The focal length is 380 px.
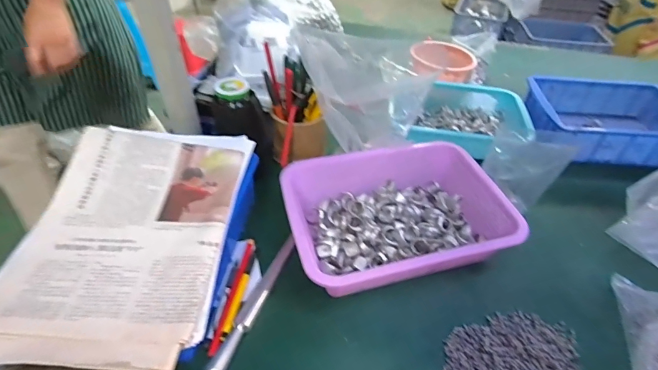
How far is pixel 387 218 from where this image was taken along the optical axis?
57.3 cm

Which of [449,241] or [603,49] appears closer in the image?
[449,241]

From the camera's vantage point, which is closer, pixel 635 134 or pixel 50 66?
pixel 635 134

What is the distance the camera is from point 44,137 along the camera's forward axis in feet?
3.794

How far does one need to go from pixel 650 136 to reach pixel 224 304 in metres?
0.731

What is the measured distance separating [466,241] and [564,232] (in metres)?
0.181

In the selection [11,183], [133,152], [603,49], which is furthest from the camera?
[603,49]

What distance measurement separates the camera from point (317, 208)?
1.949 ft

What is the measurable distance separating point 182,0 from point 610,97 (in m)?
2.557

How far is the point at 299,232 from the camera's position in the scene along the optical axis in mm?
477

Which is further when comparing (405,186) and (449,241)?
(405,186)

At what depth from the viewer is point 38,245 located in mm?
432

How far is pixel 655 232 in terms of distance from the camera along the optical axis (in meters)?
0.539

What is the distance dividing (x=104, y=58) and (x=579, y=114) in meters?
1.192

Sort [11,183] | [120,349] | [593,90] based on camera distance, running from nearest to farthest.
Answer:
[120,349] < [593,90] < [11,183]

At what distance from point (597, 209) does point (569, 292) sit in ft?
0.659

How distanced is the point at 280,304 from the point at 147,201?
0.205 meters

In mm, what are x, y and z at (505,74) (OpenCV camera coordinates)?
(454, -283, 950)

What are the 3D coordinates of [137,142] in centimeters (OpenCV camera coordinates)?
(-24.9, -5.6, 51.7)

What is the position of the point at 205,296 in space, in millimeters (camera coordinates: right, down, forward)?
(-123, 113, 395)

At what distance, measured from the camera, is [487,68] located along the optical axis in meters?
0.932

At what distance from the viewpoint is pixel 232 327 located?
0.464 meters

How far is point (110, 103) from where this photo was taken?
116.4 centimetres
